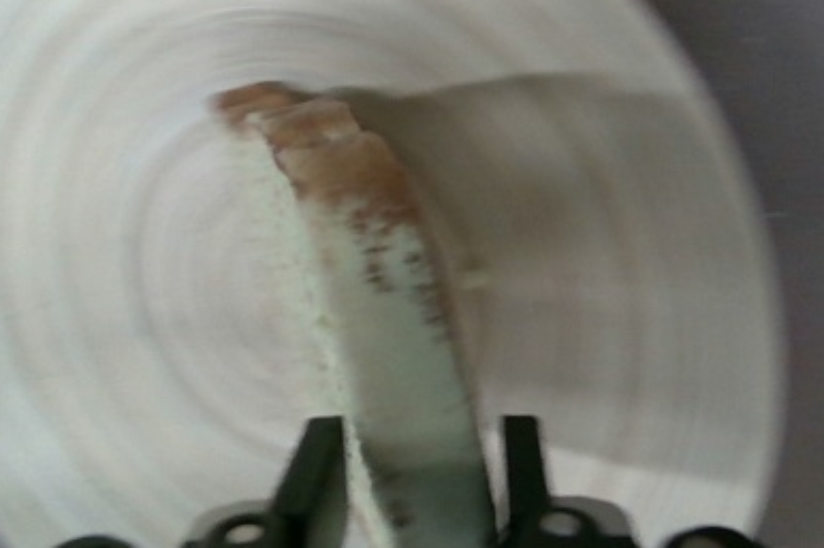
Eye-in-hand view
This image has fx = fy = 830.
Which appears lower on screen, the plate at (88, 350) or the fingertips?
The fingertips
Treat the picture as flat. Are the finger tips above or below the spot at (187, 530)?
Above
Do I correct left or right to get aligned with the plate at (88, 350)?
Left
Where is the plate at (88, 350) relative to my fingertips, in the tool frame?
Left by 12.7 cm, down by 2.4 cm, forward by 13.2 cm
